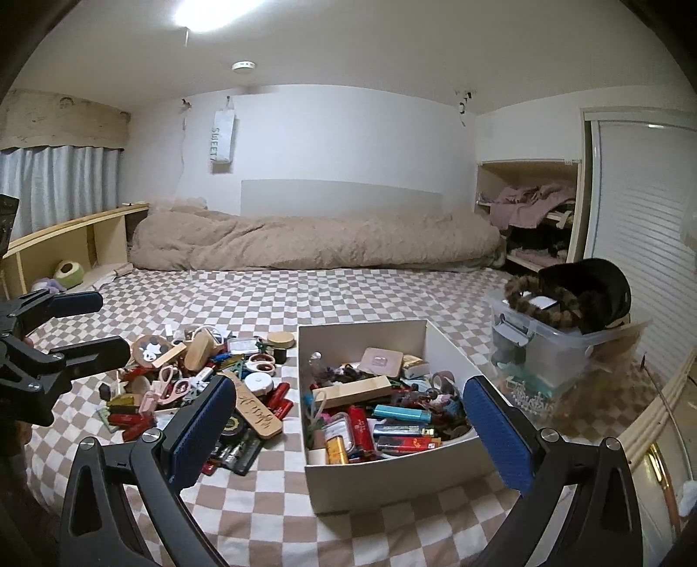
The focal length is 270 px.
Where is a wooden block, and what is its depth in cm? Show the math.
Pixel: (344, 394)
Opposite edges: (325, 398), (390, 385)
Size in the image = sqrt((390 - 325)^2 + (398 - 385)^2) = 66 px
Actual size ≈ 10.3 cm
Distance = focal length * actual size / size in the image = 270 * 10.3 / 66 = 42.1 cm
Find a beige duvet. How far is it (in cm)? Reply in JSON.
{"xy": [180, 239], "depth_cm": 104.6}
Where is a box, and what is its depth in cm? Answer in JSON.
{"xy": [378, 483], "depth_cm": 23.7}
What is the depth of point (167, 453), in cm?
5.6
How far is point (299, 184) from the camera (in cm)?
132.9
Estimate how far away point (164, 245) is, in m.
1.020
